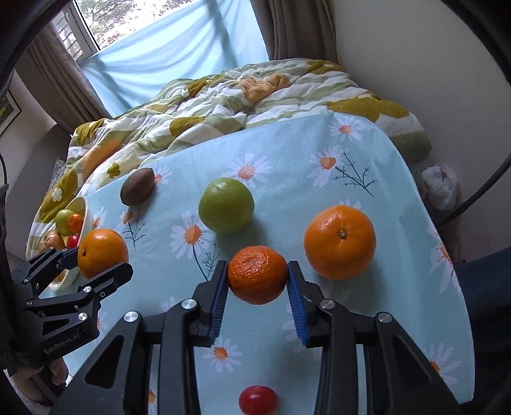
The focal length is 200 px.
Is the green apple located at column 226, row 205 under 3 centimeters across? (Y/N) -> N.
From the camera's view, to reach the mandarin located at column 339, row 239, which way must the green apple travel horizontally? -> right
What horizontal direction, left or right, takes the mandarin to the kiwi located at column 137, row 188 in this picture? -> left
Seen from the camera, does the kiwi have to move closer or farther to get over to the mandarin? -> closer
